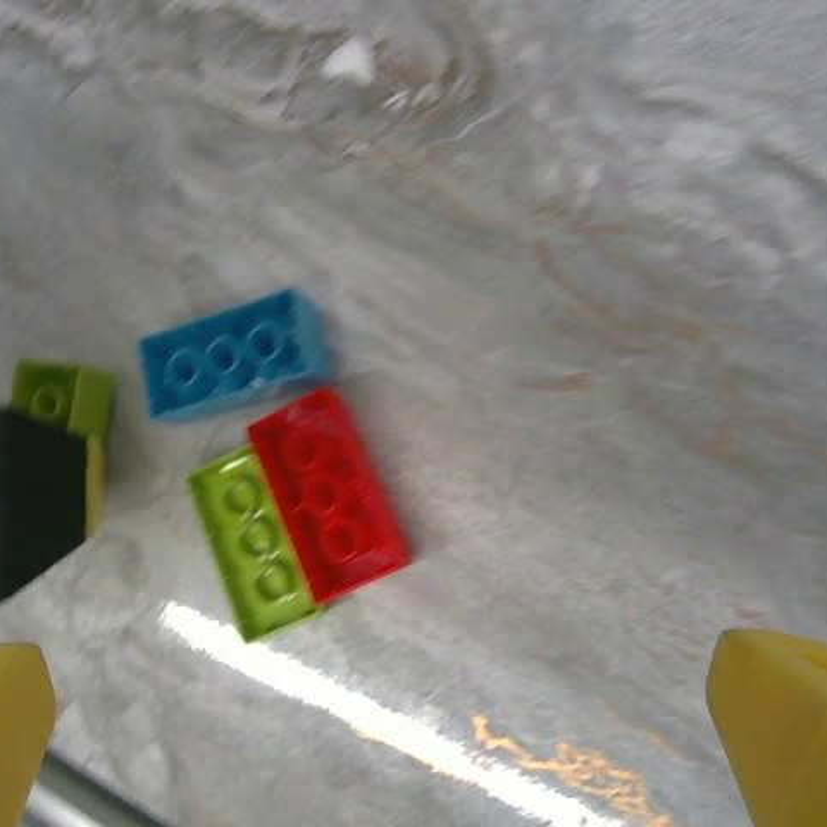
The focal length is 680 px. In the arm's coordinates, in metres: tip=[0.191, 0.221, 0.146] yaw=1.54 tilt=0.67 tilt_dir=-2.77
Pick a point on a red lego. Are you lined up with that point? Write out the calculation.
Red lego: at (329, 495)
Going straight down, the gripper lands at: (503, 586)
Error right in the picture: about -0.052 m
Error up in the picture: about 0.031 m
Picture right, in the arm's axes = (cos(yaw), sin(yaw)) = (cos(1.54), sin(1.54)) = (0.031, 1.000)
Picture up, in the arm's axes = (-sin(yaw), cos(yaw)) = (-1.000, 0.031)
Move = error right * picture right + error up * picture up = -0.052 * (0.031, 1.000) + 0.031 * (-1.000, 0.031) = (-0.033, -0.051) m
Goal = tip + move = (0.191, 0.221) + (-0.033, -0.051) = (0.158, 0.170) m
Length of the move = sqrt((-0.033)^2 + (-0.051)^2) = 0.061 m
Lined up (within 0.02 m)? 0.061 >= 0.02, so no
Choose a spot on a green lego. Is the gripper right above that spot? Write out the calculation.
Green lego: at (250, 548)
Going straight down, the gripper lands at: (503, 586)
Error right in the picture: about -0.085 m
Error up in the picture: about 0.014 m
Picture right, in the arm's axes = (cos(yaw), sin(yaw)) = (cos(1.54), sin(1.54)) = (0.031, 1.000)
Picture up, in the arm's axes = (-sin(yaw), cos(yaw)) = (-1.000, 0.031)
Move = error right * picture right + error up * picture up = -0.085 * (0.031, 1.000) + 0.014 * (-1.000, 0.031) = (-0.017, -0.085) m
Goal = tip + move = (0.191, 0.221) + (-0.017, -0.085) = (0.174, 0.136) m
Length of the move = sqrt((-0.017)^2 + (-0.085)^2) = 0.087 m
Lined up (within 0.02 m)? 0.087 >= 0.02, so no
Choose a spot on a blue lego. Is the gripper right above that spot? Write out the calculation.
Blue lego: at (235, 355)
Going straight down, the gripper lands at: (503, 586)
Error right in the picture: about -0.088 m
Error up in the picture: about 0.082 m
Picture right, in the arm's axes = (cos(yaw), sin(yaw)) = (cos(1.54), sin(1.54)) = (0.031, 1.000)
Picture up, in the arm's axes = (-sin(yaw), cos(yaw)) = (-1.000, 0.031)
Move = error right * picture right + error up * picture up = -0.088 * (0.031, 1.000) + 0.082 * (-1.000, 0.031) = (-0.085, -0.085) m
Goal = tip + move = (0.191, 0.221) + (-0.085, -0.085) = (0.106, 0.136) m
Length of the move = sqrt((-0.085)^2 + (-0.085)^2) = 0.120 m
Lined up (within 0.02 m)? 0.120 >= 0.02, so no
